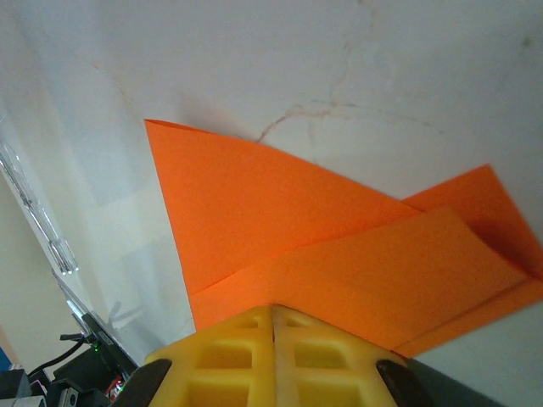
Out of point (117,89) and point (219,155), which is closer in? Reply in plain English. The closer one is point (219,155).
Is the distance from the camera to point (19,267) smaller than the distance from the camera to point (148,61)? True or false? False
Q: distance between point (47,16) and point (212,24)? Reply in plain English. 100 mm
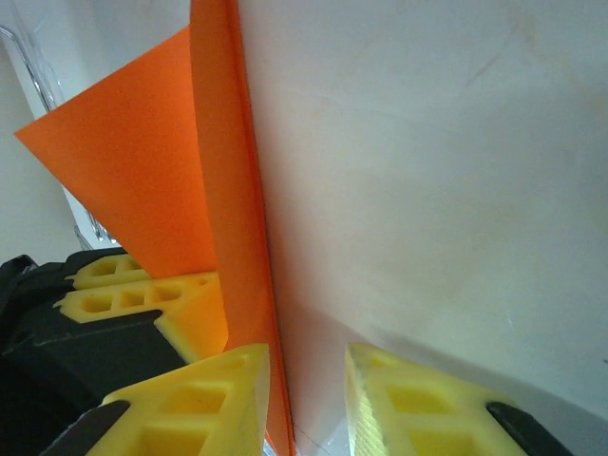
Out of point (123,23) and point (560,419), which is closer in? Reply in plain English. The closer one is point (560,419).
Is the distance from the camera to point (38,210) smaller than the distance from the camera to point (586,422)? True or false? False
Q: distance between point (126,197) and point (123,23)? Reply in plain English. 85 mm
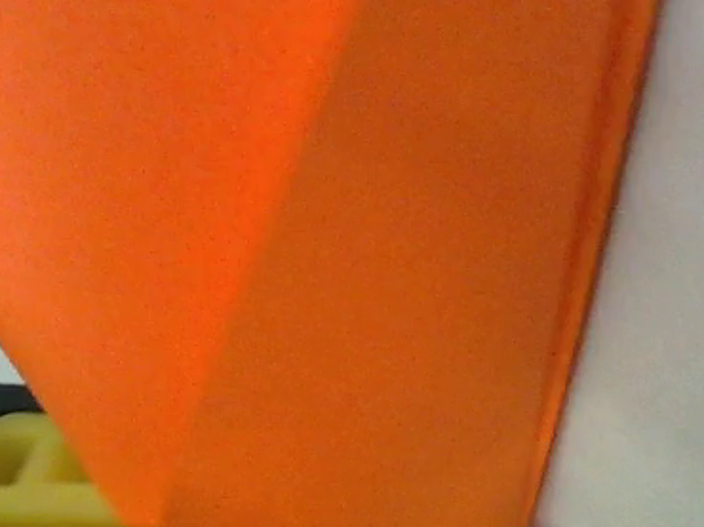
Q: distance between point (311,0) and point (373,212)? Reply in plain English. 20 mm
